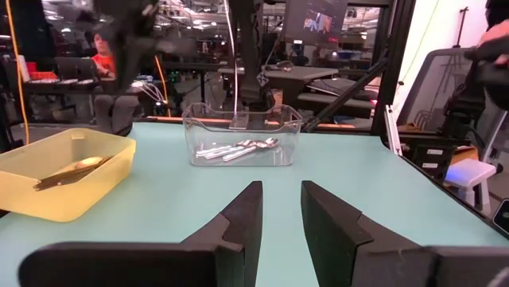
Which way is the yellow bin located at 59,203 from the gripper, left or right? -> left
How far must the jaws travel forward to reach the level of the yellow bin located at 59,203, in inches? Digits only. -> 7.6
